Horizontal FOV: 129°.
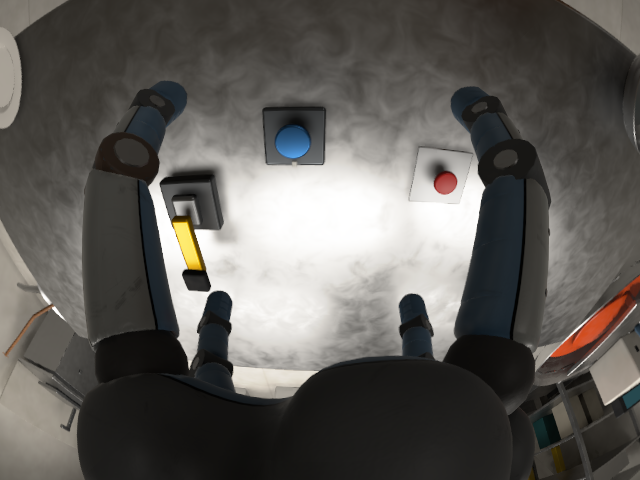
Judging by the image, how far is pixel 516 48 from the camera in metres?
0.316

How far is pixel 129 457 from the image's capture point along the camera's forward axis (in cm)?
2.8

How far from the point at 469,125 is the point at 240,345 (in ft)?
2.885

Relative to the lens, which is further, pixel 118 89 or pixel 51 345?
pixel 51 345

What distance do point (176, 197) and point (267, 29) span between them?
0.318m

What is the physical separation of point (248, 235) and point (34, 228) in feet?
2.367

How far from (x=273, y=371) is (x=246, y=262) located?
2.535 metres

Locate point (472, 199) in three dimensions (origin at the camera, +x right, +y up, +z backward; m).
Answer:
(0.303, 0.081, -0.504)

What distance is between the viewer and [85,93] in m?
0.354

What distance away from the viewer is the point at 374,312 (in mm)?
715

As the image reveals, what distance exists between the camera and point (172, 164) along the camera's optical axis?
461 mm

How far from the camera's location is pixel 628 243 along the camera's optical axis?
572 millimetres

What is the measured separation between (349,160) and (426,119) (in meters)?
0.149

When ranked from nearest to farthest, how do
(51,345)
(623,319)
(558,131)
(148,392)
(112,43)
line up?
1. (148,392)
2. (112,43)
3. (558,131)
4. (623,319)
5. (51,345)

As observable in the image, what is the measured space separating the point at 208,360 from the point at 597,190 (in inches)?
33.81

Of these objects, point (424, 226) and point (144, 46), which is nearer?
point (144, 46)

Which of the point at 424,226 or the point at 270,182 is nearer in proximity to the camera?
the point at 270,182

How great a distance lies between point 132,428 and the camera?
0.101 feet

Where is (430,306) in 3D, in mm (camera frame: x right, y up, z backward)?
(296, -178, -705)

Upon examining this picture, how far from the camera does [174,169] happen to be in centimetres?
46.8

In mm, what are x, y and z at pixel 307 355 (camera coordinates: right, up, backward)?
(-40, -370, -856)

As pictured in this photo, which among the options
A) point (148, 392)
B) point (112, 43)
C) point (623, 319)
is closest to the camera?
point (148, 392)

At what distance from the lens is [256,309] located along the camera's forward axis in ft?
2.328
